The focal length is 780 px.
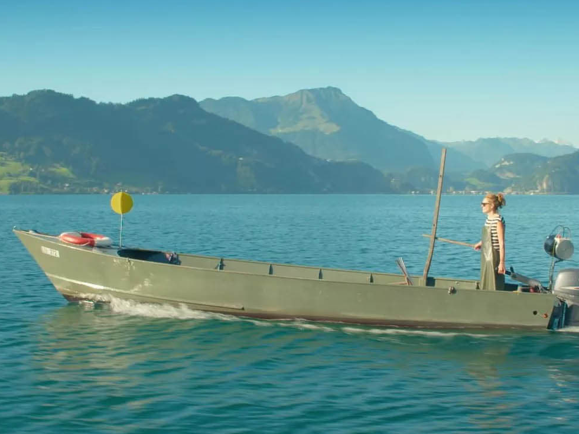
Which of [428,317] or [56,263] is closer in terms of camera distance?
[428,317]

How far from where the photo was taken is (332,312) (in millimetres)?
20621

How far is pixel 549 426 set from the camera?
12.2 m

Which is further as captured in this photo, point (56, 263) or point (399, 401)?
point (56, 263)

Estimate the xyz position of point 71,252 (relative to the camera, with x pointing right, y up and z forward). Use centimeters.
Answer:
(-632, -105, 2338)

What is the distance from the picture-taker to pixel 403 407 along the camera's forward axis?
13373 millimetres

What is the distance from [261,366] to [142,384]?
266cm

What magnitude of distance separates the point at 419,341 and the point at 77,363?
7930mm

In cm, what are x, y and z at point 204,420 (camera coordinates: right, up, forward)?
(-138, -330, 1276)

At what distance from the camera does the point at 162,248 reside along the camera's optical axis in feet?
166

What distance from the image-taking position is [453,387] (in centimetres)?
1473

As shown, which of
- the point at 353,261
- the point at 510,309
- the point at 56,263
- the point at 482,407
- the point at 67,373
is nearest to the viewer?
the point at 482,407

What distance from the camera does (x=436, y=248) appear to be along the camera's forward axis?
52.3m

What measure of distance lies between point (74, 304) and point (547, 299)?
46.4 feet

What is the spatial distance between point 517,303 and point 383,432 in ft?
26.8

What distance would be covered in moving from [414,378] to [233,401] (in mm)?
3855

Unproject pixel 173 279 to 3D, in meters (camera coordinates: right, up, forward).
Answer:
(-3.18, -1.72, 21.89)

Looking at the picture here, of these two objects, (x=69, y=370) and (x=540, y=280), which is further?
(x=540, y=280)

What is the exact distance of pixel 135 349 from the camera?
1823 cm

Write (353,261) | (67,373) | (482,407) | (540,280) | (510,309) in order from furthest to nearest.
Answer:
1. (353,261)
2. (540,280)
3. (510,309)
4. (67,373)
5. (482,407)

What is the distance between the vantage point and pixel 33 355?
58.4 feet

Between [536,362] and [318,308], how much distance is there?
20.2ft

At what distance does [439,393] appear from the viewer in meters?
14.3
